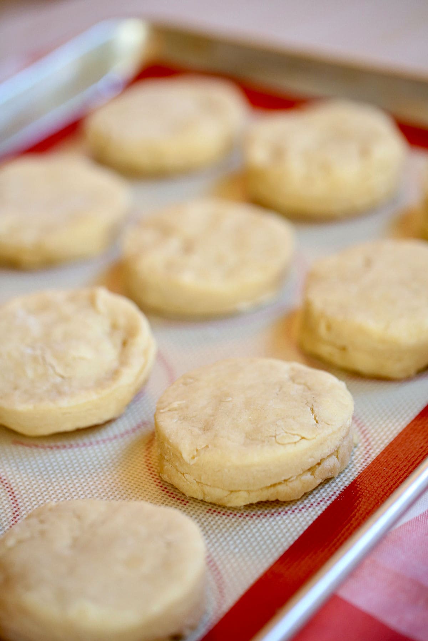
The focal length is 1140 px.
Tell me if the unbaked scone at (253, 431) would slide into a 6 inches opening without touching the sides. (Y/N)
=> Y
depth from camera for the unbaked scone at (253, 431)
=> 14.5 inches
